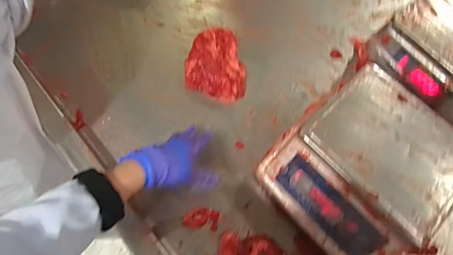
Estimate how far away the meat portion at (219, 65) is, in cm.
70.8
